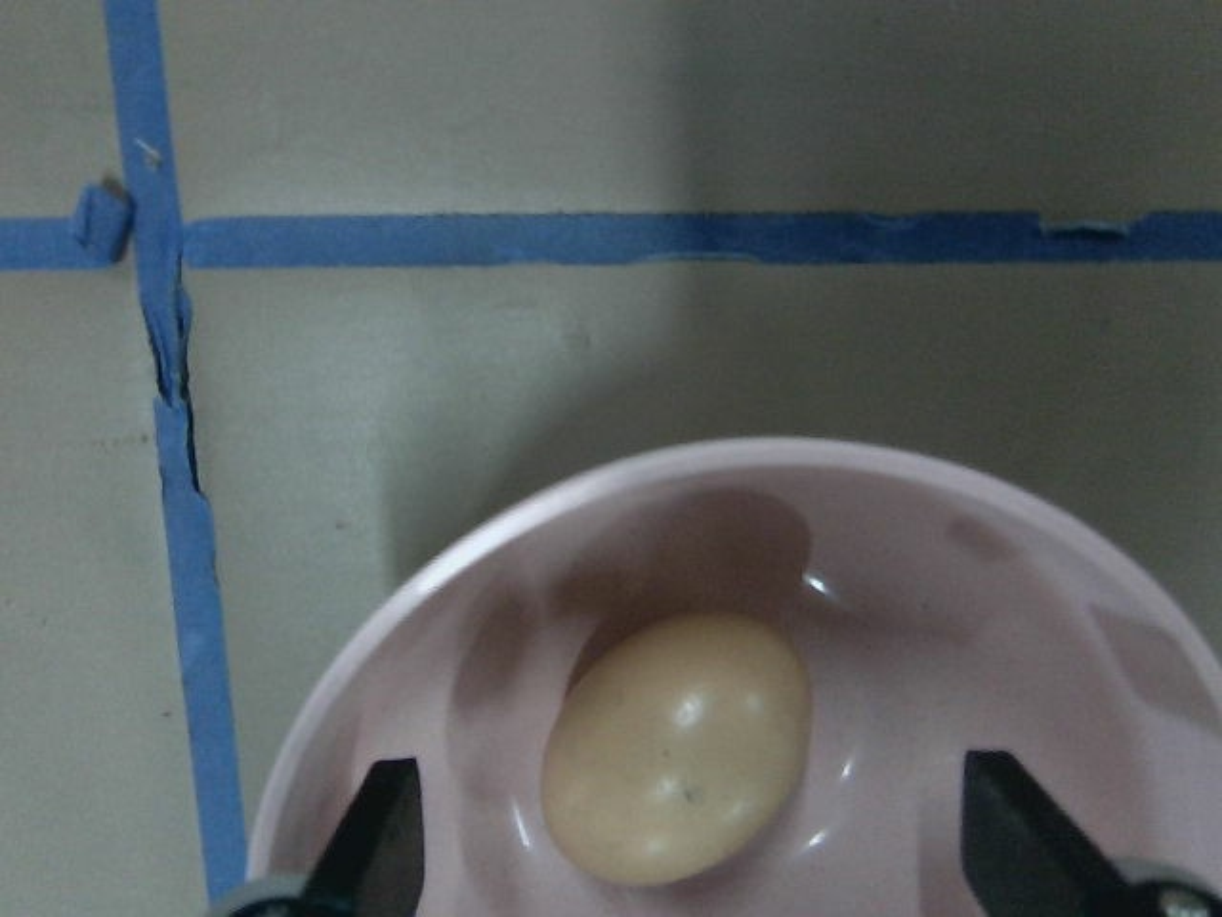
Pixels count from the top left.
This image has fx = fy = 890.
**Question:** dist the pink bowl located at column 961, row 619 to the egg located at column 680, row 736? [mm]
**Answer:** Roughly 61 mm in a straight line.

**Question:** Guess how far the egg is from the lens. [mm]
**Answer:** About 162 mm.

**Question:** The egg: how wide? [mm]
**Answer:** Probably around 59 mm.

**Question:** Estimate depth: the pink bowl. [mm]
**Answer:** 175 mm, roughly.

